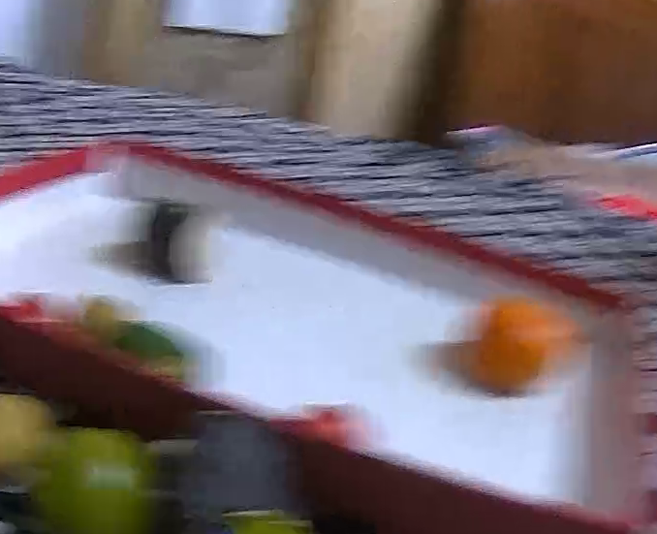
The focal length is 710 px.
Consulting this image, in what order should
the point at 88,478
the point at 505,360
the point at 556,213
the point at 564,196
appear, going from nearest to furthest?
1. the point at 88,478
2. the point at 505,360
3. the point at 556,213
4. the point at 564,196

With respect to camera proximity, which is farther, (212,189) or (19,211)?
(212,189)

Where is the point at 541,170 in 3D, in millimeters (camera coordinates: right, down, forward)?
(347, -166, 1160)

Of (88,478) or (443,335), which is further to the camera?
(443,335)

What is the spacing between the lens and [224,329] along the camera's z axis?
31.3 centimetres

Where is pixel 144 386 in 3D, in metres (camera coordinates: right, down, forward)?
(-0.058, 0.035, 0.219)

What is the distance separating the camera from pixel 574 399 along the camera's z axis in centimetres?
30.5

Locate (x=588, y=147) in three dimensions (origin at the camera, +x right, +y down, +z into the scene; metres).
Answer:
(0.523, -0.255, 1.405)

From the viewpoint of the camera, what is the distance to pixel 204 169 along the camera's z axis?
411mm

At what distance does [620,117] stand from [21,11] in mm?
1222

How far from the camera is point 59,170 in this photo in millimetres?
390

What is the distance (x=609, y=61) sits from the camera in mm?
1436

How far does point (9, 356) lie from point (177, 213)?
118 millimetres

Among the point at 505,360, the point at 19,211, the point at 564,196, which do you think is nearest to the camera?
the point at 505,360

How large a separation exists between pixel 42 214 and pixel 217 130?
0.957 feet

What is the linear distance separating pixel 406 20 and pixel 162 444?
1.221 metres

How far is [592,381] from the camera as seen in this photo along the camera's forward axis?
318mm

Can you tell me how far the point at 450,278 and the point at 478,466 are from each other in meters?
0.141

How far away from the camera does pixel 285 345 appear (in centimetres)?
30.8

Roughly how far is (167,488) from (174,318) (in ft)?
0.443

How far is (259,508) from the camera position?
0.175 metres

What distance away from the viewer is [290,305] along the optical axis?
341mm

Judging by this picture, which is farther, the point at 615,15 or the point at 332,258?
the point at 615,15
